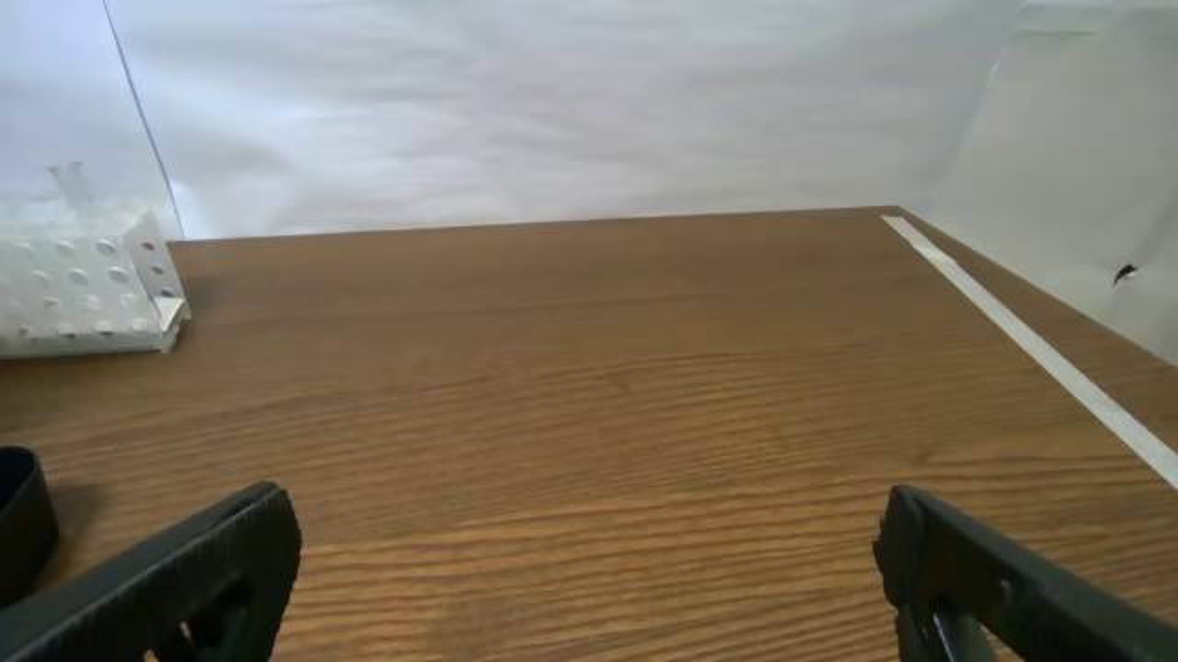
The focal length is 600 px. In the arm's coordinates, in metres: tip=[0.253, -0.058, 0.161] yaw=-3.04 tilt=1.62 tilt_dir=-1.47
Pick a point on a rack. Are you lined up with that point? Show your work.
Rack: pixel (83, 285)
Going straight down, the gripper lands: below the picture
Offset right in the picture ≈ -0.341 m
Offset up in the picture ≈ 0.255 m
Picture right, in the arm's axes = (cos(yaw), sin(yaw)) = (cos(-3.04), sin(-3.04)) = (-0.995, -0.101)
Picture up, in the arm's axes = (-sin(yaw), cos(yaw)) = (0.101, -0.995)
Move = offset right * picture right + offset up * picture up = -0.341 * (-0.995, -0.101) + 0.255 * (0.101, -0.995) = (0.365, -0.219) m
New position = tip + move = (0.253, -0.058) + (0.365, -0.219) = (0.618, -0.277) m
Distance to move = sqrt(0.365^2 + (-0.219)^2) = 0.426 m
Lined up (within 0.02 m)? 0.426 >= 0.02, so no
